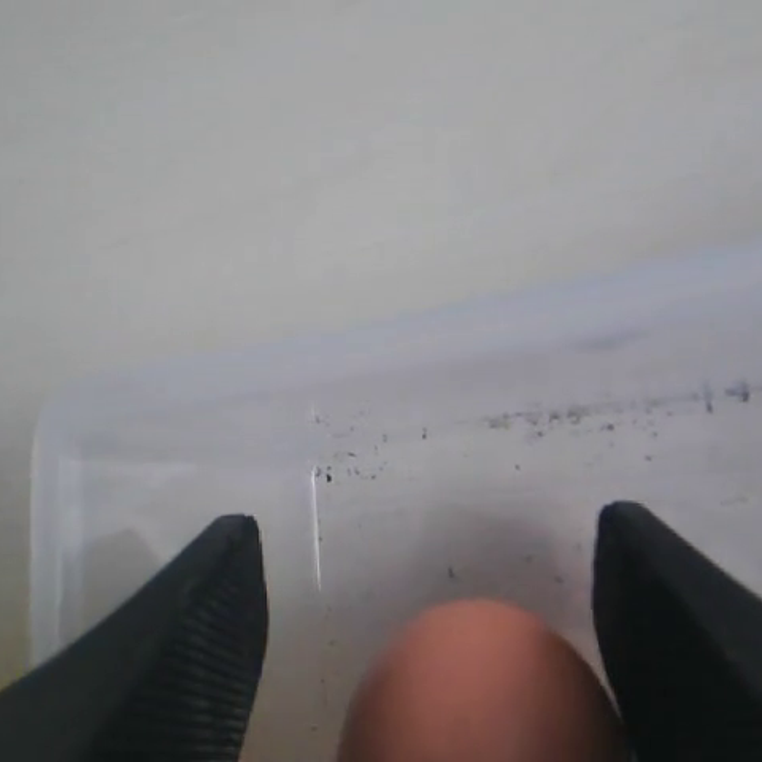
In camera coordinates, the egg at (478, 685) has a depth of ten centimetres.
